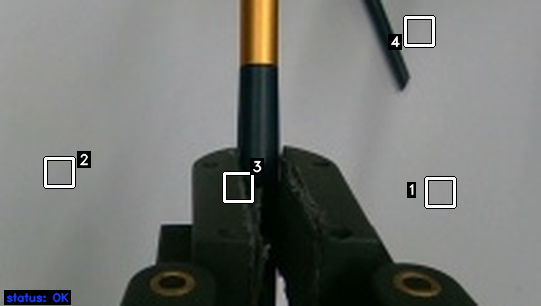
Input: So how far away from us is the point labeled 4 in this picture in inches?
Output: 10.0 inches
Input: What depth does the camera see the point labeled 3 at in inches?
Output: 3.5 inches
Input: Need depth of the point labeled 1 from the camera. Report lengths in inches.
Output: 9.0 inches
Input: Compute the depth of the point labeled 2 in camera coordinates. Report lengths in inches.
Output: 8.2 inches
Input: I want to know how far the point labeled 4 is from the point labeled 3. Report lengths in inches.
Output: 7.4 inches
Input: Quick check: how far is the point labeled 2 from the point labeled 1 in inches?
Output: 5.9 inches
